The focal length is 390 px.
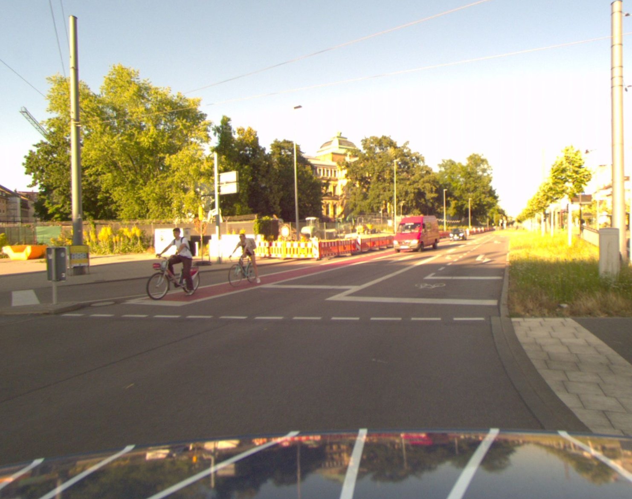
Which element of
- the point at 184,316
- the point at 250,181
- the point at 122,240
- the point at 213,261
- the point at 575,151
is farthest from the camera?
the point at 250,181

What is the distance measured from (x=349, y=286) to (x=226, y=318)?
4519 mm

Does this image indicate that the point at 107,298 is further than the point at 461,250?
No

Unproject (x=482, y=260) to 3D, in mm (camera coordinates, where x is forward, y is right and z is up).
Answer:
(17205, 7801, -494)

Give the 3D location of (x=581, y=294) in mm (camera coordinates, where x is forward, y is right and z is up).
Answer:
(6818, 5059, -862)

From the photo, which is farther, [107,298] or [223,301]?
[107,298]

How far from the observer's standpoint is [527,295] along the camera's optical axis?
7.29 metres

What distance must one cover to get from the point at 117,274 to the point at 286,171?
2132 inches

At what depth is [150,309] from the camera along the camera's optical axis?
9673 millimetres

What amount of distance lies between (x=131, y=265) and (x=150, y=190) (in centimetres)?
2805

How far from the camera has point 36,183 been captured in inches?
2192

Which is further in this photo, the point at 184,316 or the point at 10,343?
the point at 184,316

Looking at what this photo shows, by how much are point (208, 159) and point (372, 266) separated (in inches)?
1355

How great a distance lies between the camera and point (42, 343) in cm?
690

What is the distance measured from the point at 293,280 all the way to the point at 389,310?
663 centimetres

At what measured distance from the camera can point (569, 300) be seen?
6.55 metres

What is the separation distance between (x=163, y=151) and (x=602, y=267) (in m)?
49.8

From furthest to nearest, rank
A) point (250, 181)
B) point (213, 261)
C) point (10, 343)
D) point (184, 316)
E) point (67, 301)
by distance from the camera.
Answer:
point (250, 181)
point (213, 261)
point (67, 301)
point (184, 316)
point (10, 343)

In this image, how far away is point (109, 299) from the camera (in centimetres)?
1165

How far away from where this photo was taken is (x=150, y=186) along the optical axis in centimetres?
4806

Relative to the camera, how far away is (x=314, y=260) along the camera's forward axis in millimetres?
22457

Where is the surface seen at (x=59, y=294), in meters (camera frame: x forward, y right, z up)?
(13.24, -7.81, -1.37)

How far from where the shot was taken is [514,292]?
7992 millimetres
